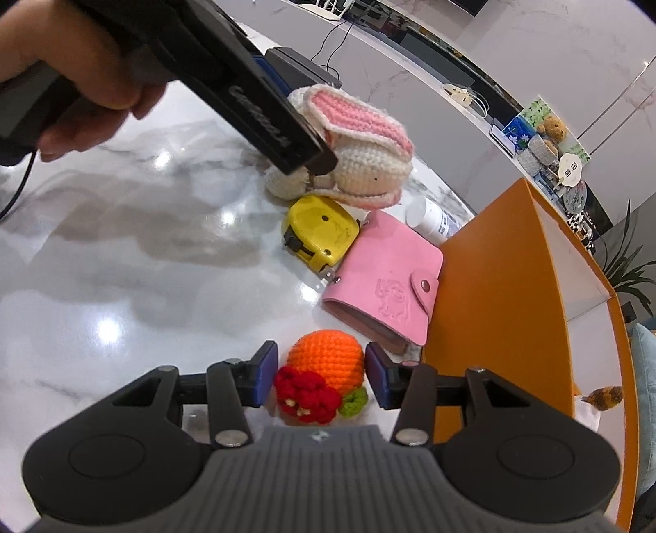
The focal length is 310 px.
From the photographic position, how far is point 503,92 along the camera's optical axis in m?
1.052

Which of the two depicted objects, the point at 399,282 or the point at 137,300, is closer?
the point at 137,300

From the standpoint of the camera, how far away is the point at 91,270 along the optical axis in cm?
14.2

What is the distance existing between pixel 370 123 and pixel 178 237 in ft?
0.458

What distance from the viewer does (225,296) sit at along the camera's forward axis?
17.4cm

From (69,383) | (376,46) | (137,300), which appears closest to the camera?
(69,383)

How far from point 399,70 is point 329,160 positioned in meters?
1.192

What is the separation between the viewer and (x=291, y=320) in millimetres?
186

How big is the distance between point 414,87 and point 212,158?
1.154 meters

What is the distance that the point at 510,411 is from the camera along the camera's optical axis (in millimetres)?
59

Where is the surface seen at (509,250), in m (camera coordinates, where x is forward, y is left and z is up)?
(0.173, -0.121, 0.016)

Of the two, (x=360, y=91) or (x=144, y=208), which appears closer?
(x=144, y=208)

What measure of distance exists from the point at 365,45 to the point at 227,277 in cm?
129.6

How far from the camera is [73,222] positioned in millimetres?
147

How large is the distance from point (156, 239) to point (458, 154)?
1.261 meters

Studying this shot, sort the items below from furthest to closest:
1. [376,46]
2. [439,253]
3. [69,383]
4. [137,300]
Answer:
1. [376,46]
2. [439,253]
3. [137,300]
4. [69,383]

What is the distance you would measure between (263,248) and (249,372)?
115 mm

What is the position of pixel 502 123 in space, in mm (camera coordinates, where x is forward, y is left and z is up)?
(1161, -858, 722)

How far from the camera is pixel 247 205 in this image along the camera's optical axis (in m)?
0.214

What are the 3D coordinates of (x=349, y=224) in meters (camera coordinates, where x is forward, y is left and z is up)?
(0.222, -0.019, 0.037)

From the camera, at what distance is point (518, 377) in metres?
0.121

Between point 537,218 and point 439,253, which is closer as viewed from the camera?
point 537,218

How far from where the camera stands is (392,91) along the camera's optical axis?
3.618ft
